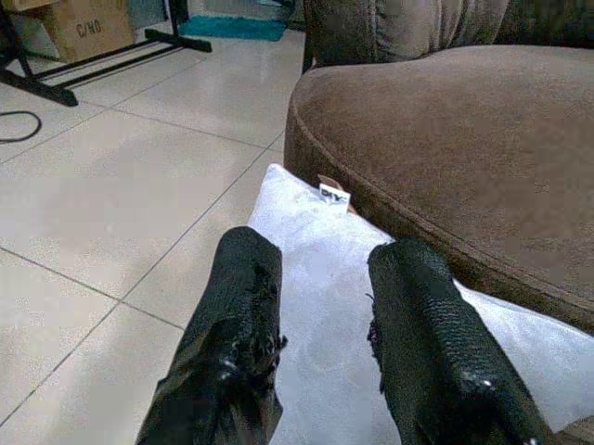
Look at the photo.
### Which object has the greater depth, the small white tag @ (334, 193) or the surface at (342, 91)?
The surface at (342, 91)

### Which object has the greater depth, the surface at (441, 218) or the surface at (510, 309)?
The surface at (441, 218)

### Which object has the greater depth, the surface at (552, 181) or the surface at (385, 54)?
The surface at (385, 54)

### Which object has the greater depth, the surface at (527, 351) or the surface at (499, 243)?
The surface at (499, 243)

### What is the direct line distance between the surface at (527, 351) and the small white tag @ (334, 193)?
Approx. 0.152 m

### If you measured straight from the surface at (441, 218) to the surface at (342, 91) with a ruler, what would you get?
Approx. 0.178 m

